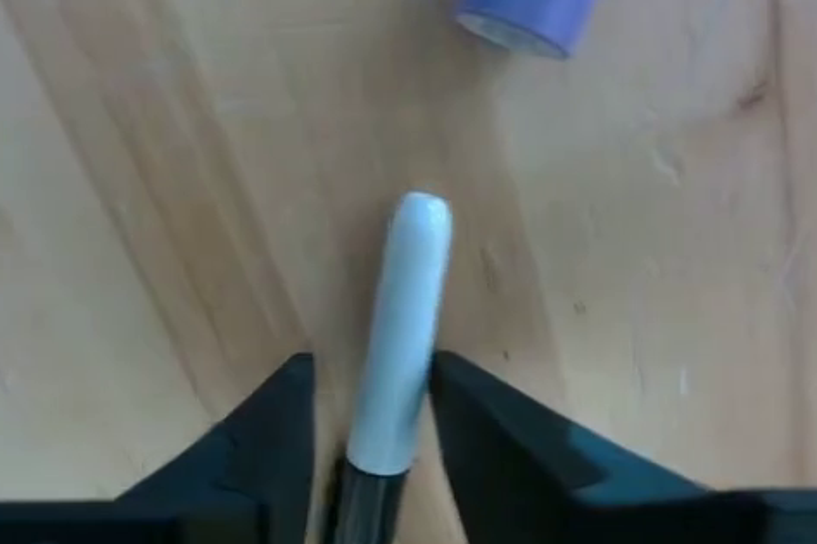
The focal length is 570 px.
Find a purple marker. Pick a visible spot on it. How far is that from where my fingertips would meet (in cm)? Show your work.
Where the fingertips would meet: pixel (386, 382), depth ≈ 10.9 cm
Purple marker: pixel (525, 12), depth ≈ 7.6 cm
Forward = object depth - fingertip depth = 7.6 - 10.9 = -3.3 cm
Right of the fingertips ≈ 1.6 cm
Down from the fingertips ≈ -5.5 cm
Distance = √(forward² + right² + down²) = √((-3.3)² + 1.6² + (-5.5)²) = 6.6 cm
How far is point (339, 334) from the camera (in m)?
0.106
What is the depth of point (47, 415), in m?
0.115
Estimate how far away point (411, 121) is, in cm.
9.2
